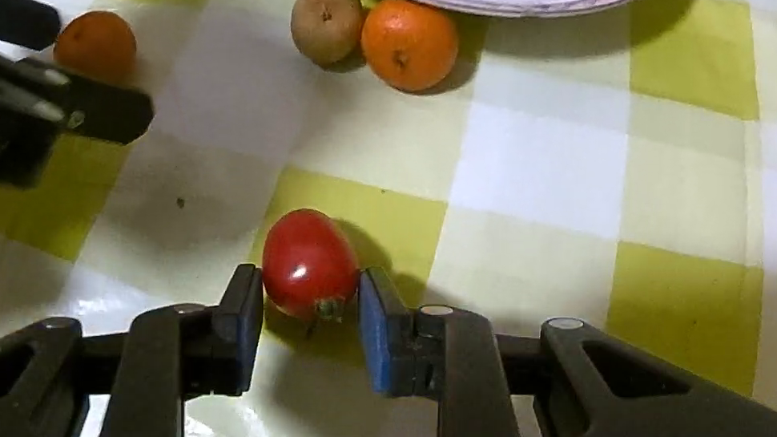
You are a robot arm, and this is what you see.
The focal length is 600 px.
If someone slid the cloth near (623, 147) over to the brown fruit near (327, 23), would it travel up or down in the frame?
up

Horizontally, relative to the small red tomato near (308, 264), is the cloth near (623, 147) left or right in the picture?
right

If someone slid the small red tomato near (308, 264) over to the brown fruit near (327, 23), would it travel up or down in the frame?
up

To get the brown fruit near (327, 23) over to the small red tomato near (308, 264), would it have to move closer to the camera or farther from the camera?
closer

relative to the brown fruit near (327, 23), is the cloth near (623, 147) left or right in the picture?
right

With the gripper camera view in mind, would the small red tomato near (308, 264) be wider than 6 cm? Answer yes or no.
no

